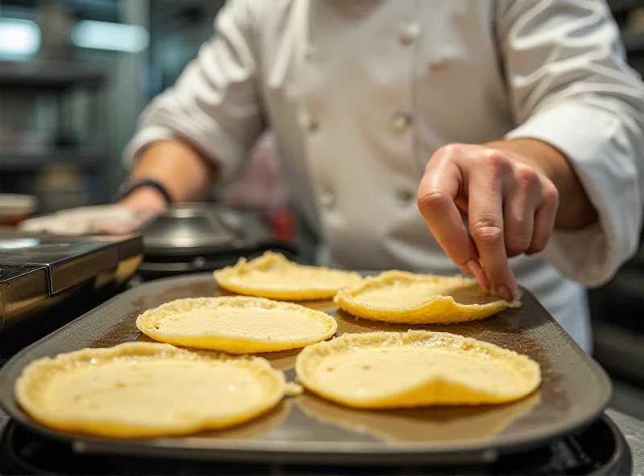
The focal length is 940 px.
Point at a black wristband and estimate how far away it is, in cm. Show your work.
Pixel: (138, 185)
Endpoints: (117, 190), (167, 189)
Span in pixels = √((167 − 117)² + (190 − 189)²) = 50 px
Physical span ≈ 6.4 cm
Distance = focal length × physical span ÷ span in pixels = 940 × 6.4 ÷ 50 = 120.3 cm
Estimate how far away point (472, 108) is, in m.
1.047
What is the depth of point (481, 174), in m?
0.777
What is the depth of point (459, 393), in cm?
62.8
